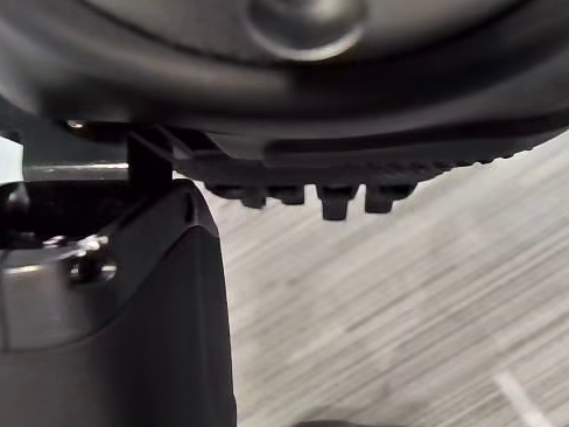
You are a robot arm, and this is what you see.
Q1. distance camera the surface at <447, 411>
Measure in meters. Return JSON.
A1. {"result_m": 0.518}

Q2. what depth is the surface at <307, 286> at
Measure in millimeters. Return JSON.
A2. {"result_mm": 608}

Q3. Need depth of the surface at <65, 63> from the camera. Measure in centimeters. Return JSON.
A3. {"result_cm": 4.9}

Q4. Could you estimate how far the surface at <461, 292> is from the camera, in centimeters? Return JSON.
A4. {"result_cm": 56.0}

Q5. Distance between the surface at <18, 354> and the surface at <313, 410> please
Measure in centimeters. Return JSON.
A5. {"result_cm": 59.1}

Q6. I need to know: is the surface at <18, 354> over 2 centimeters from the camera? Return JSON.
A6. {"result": true}

